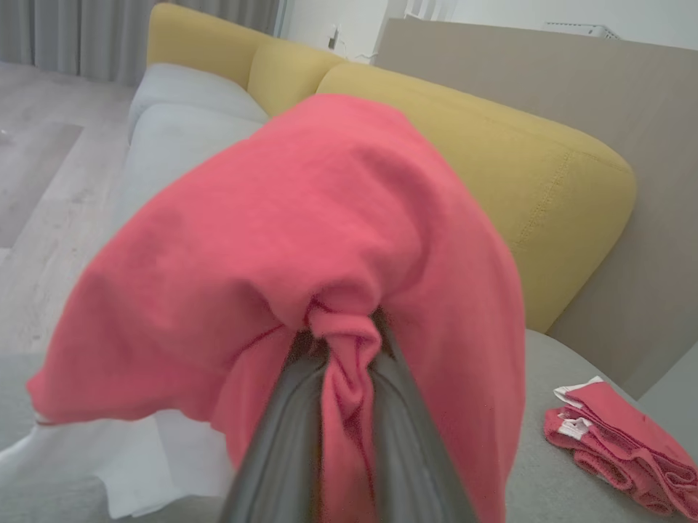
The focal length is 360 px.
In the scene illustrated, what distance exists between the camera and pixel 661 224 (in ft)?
2.231

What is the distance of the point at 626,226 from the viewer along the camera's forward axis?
0.726 metres

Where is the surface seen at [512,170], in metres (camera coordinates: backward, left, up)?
(-0.638, -0.290, 0.161)

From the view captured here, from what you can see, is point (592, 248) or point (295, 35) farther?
point (295, 35)

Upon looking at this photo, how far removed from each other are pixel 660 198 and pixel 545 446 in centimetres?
61.0

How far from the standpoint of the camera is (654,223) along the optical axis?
690 mm

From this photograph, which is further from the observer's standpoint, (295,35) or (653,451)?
(295,35)

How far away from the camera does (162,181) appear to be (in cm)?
68.1

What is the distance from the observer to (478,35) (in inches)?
44.65

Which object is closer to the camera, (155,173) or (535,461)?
(535,461)

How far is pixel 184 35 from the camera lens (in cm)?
219.4

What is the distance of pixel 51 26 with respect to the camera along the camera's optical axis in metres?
2.481

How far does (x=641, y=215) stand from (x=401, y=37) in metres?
1.204

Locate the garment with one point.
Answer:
(328, 218)

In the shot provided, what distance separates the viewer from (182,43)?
221.3 cm

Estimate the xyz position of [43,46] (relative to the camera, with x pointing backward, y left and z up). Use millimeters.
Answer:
(-2511, 2240, 1588)

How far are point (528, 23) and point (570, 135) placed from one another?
0.904 metres

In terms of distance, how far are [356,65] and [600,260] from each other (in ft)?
3.386
